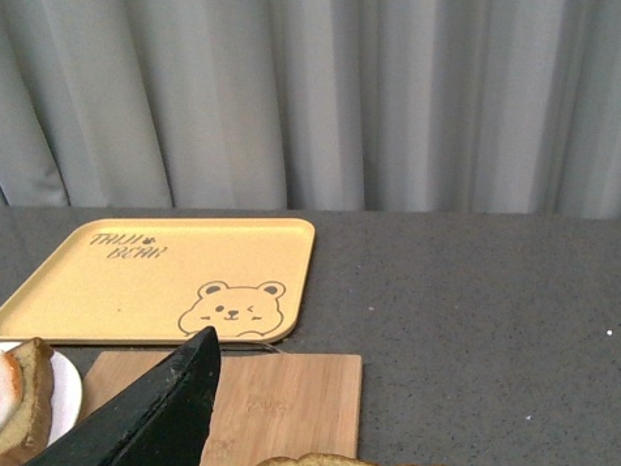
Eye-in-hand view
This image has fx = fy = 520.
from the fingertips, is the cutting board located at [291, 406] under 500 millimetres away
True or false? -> true
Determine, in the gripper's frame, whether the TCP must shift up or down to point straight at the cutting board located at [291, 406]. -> down
